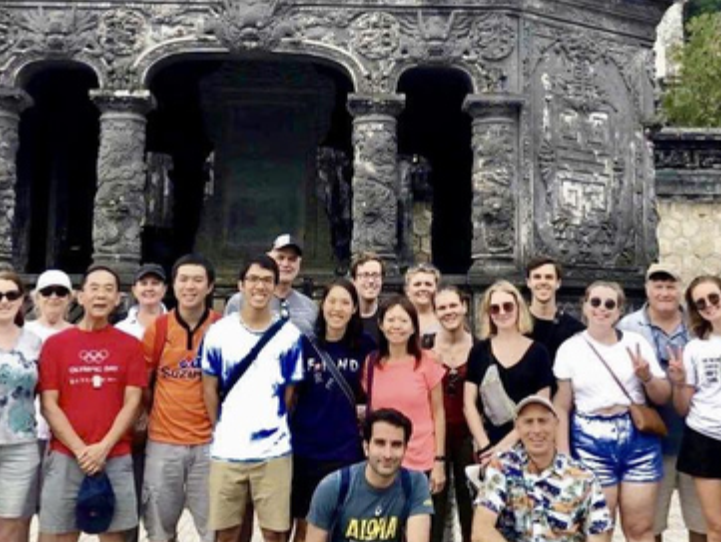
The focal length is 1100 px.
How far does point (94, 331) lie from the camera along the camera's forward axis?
236 inches

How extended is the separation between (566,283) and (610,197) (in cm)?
146

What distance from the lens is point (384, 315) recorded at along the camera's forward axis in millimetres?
5766

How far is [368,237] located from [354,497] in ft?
28.1

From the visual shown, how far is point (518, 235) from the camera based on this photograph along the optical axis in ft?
45.1

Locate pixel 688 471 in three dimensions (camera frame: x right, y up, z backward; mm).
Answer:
(1773, -1077, -5971)

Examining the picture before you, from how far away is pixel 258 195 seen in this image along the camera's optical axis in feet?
54.3

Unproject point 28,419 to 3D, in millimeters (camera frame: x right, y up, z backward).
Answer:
(-1715, -759, -5878)

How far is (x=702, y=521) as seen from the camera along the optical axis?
6.18 m

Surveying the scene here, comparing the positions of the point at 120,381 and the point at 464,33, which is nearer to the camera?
the point at 120,381

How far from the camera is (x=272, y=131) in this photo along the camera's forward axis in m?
16.6

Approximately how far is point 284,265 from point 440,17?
8.41 meters

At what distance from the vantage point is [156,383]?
6.11 meters

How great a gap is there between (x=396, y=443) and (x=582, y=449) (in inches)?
48.5

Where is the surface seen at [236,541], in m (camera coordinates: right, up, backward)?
(-0.65, -1.42, -5.99)

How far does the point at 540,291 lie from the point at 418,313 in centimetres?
68

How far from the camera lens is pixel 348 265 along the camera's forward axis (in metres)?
16.3

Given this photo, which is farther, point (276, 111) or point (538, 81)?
point (276, 111)

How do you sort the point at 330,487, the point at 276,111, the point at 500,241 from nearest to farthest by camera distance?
the point at 330,487 → the point at 500,241 → the point at 276,111

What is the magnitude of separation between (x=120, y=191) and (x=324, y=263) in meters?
3.65

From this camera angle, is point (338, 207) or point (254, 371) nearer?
point (254, 371)

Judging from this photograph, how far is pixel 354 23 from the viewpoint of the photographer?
46.2 feet

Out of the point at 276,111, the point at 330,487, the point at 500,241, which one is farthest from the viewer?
the point at 276,111
